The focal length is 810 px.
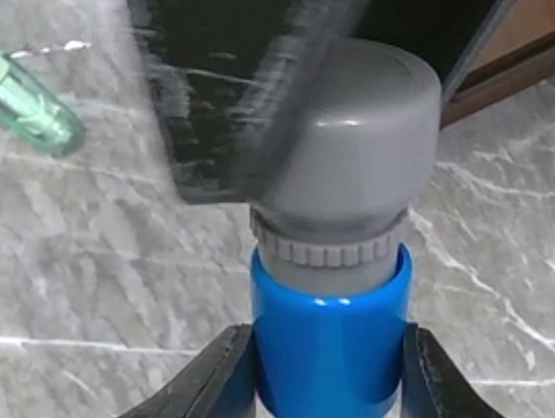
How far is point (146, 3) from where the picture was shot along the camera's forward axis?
0.330 ft

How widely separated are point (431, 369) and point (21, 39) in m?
0.302

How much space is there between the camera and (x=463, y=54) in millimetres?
130

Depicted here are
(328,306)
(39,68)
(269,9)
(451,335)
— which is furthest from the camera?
(451,335)

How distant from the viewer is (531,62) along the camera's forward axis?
0.304 m

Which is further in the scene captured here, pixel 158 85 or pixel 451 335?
pixel 451 335

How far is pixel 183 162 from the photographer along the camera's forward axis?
107 millimetres

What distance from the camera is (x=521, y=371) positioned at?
1.308 feet

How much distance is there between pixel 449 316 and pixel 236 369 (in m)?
0.288

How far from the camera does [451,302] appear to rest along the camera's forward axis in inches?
15.55

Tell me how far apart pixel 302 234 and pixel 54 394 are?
0.869 ft

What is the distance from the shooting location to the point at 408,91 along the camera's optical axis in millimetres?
114

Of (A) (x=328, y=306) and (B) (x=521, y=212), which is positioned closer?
(A) (x=328, y=306)

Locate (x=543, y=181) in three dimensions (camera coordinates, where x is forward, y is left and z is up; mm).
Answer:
(412, -139, 15)

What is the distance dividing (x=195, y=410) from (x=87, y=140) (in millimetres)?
282

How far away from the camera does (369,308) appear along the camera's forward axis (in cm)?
12.9

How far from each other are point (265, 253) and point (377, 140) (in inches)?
1.14

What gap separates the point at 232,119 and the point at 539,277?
33.9 cm

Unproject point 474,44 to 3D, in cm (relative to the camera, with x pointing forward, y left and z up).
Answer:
(12.9, -3.2, 2.7)

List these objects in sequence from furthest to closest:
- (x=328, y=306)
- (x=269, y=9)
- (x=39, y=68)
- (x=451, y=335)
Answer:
(x=451, y=335)
(x=39, y=68)
(x=328, y=306)
(x=269, y=9)

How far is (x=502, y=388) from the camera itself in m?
0.396

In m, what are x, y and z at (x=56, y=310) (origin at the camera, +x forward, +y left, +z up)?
(0.359, 0.095, -0.044)
